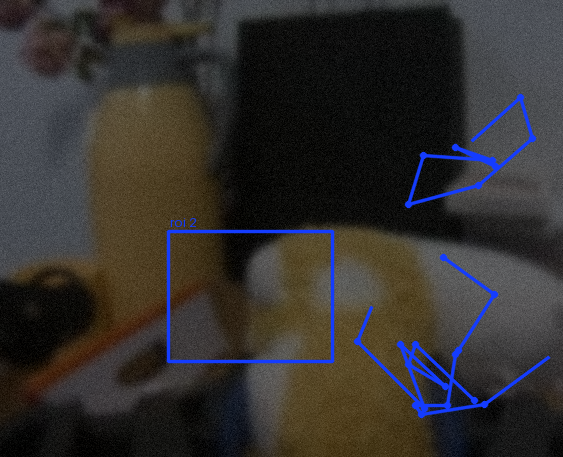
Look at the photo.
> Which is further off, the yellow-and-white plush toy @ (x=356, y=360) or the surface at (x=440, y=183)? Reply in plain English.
That would be the surface at (x=440, y=183).
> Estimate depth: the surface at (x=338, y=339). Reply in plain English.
About 126 millimetres.
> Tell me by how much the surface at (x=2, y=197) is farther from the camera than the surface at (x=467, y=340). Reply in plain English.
Just about 874 millimetres.
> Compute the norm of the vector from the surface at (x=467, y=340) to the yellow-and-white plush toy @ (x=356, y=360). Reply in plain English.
I get 43 millimetres.
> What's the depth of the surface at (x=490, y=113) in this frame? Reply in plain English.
The depth is 609 millimetres.
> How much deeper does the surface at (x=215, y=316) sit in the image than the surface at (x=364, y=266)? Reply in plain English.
359 millimetres, approximately.
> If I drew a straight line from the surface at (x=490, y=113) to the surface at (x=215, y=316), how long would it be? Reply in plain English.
It's about 386 millimetres.
